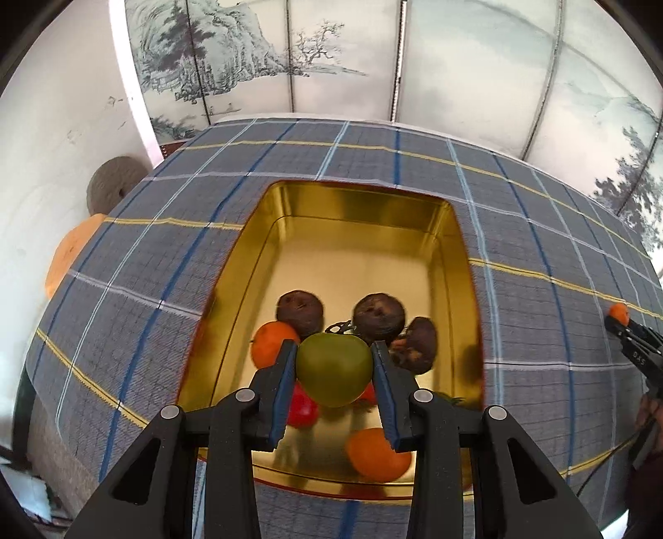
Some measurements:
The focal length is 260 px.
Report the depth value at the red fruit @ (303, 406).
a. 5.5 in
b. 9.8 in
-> a
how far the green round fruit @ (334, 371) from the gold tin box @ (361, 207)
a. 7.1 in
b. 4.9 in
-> a
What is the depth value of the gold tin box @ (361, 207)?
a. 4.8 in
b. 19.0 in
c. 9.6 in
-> c
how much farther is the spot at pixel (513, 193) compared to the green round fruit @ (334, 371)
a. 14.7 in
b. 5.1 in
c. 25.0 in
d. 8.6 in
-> d
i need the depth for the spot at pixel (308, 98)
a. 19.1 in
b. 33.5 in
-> b
